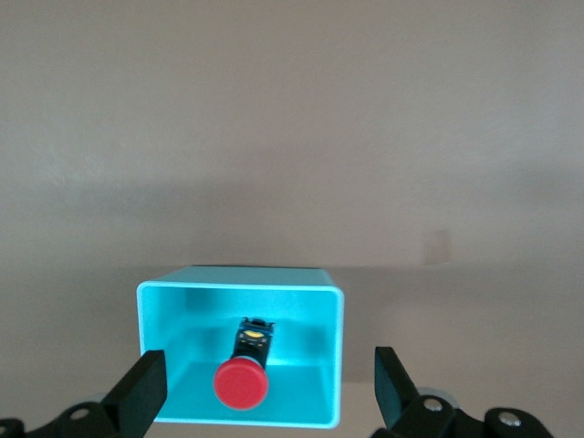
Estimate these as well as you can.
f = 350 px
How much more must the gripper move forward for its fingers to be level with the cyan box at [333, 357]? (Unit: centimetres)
9.0 cm
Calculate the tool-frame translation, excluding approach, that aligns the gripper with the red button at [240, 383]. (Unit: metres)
0.028 m left, 0.056 m down
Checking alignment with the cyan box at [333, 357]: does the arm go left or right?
right
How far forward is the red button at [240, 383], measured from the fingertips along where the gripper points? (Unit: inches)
3.0 in
